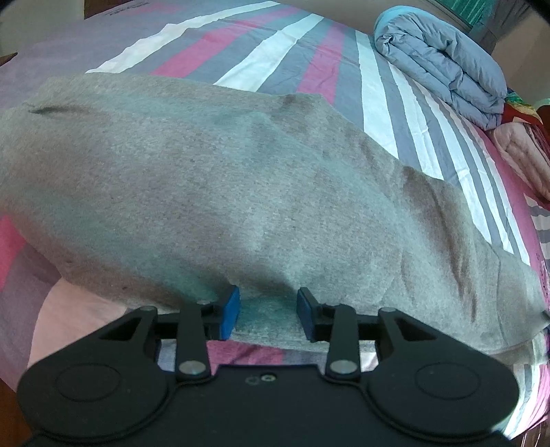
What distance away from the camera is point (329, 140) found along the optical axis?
9.71 inches

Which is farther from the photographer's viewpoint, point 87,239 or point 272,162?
point 272,162

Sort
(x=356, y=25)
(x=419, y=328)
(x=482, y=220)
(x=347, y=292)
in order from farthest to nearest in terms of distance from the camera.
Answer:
(x=356, y=25), (x=482, y=220), (x=347, y=292), (x=419, y=328)

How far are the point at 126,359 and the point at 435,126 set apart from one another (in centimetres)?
59.5

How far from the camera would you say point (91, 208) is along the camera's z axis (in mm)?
132

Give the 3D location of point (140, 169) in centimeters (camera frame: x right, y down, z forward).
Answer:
(-9.1, -3.8, 15.2)

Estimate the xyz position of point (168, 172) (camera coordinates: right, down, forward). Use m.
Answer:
(-0.072, -0.035, 0.158)

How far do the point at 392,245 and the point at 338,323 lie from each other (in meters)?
0.14

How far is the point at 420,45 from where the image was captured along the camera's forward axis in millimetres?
552

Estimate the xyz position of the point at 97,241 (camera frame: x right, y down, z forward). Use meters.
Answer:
(-0.107, 0.009, 0.125)

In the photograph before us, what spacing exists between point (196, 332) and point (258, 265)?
0.263ft

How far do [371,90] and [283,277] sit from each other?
41.3 cm

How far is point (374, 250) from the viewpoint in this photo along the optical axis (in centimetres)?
19.1

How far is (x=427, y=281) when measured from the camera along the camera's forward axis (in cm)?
19.7

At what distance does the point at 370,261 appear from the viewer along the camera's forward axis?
186 millimetres

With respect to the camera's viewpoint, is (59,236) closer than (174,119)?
Yes

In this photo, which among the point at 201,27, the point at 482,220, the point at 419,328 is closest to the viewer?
the point at 419,328

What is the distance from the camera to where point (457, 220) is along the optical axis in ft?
0.77

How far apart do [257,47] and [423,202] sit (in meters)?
0.38

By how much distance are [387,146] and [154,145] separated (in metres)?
0.28

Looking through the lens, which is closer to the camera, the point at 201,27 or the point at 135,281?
the point at 135,281

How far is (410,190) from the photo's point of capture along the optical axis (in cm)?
25.0

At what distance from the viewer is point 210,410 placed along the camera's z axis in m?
0.04
